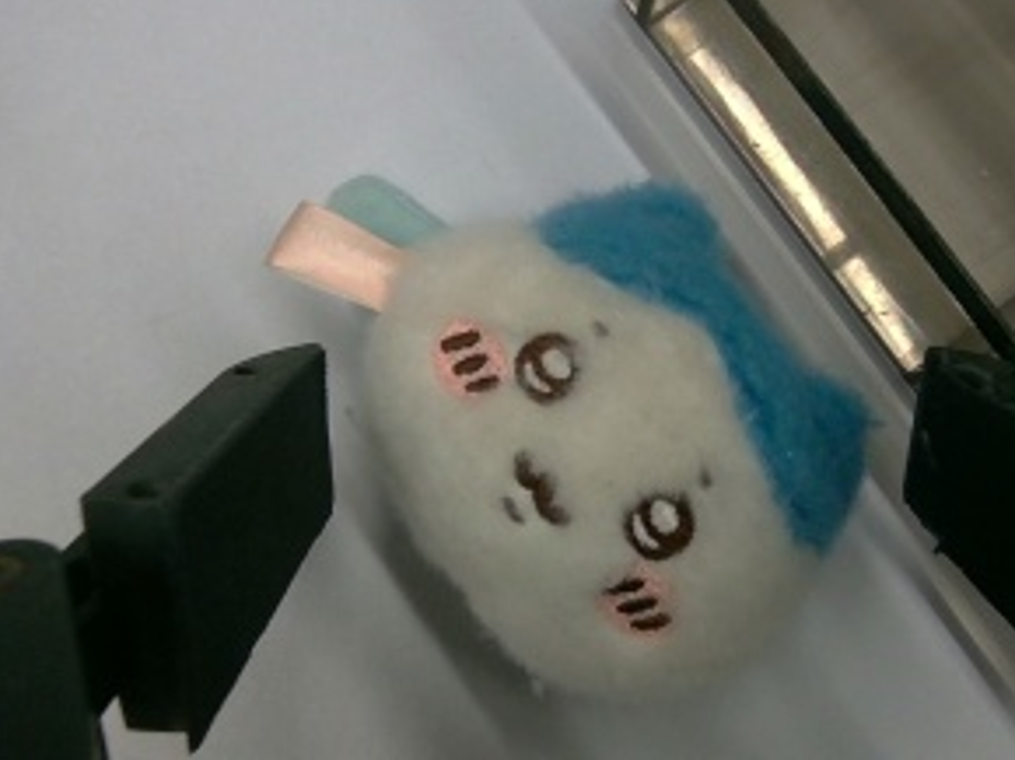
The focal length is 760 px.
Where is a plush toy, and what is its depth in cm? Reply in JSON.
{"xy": [621, 446], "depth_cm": 8.2}
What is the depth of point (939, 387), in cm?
8.5
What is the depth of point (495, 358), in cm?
8.6
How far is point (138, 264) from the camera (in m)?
0.121
